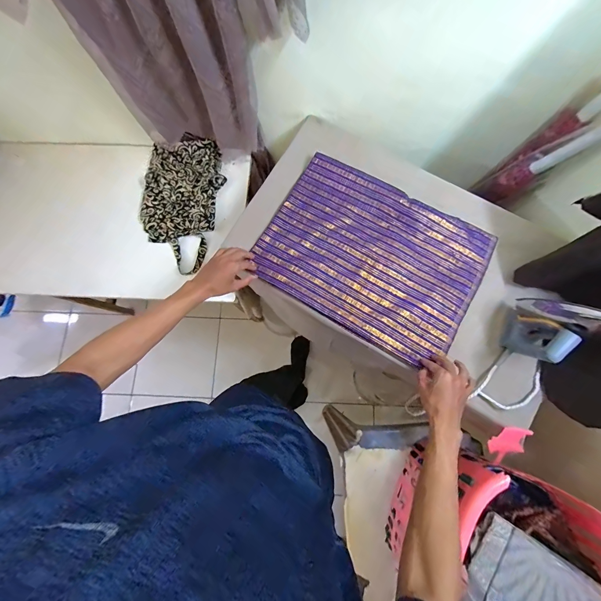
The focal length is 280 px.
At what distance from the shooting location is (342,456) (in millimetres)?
944

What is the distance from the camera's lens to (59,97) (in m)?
1.030

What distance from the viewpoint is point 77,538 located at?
19.8cm

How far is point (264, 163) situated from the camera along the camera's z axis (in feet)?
3.043

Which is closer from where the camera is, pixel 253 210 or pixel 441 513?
pixel 441 513

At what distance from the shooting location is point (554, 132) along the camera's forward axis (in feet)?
2.350

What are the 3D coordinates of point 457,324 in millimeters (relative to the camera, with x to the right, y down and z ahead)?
(347, 53, 623)

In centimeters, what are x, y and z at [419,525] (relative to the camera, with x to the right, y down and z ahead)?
(16.1, 30.3, 38.1)

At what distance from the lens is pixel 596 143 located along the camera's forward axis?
2.098 feet

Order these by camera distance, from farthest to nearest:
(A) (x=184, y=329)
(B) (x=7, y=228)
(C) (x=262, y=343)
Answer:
(C) (x=262, y=343) > (A) (x=184, y=329) > (B) (x=7, y=228)

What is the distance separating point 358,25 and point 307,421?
143.6 centimetres

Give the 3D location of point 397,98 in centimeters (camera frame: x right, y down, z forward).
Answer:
(24.2, -50.6, 70.7)

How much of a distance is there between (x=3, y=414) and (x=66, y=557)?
136 millimetres

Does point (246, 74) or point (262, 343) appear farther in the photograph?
point (262, 343)

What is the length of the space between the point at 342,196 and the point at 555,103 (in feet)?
1.835

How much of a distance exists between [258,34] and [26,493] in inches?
30.07

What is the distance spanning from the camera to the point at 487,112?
0.705 metres

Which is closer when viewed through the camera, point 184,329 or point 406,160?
point 406,160

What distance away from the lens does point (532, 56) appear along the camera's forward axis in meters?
0.611

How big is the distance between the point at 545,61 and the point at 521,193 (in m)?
0.304

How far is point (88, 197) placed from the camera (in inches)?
46.94

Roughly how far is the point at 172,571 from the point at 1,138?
1.462m

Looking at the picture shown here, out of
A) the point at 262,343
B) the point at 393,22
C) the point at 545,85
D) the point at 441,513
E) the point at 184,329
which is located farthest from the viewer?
the point at 262,343
